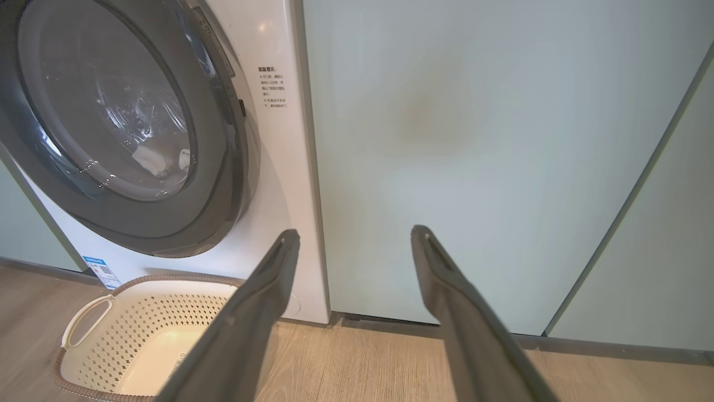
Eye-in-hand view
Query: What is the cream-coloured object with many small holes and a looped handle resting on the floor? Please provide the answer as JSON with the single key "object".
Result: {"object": "basket"}
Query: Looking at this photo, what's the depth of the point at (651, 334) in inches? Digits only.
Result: 19.2
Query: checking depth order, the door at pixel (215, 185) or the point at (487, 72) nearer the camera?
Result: point at (487, 72)
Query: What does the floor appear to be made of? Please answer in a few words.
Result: Wood or wood-effect laminate
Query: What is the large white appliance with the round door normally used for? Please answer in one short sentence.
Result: It is normally used for doing laundry.
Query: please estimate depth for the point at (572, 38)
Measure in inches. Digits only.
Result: 10.4
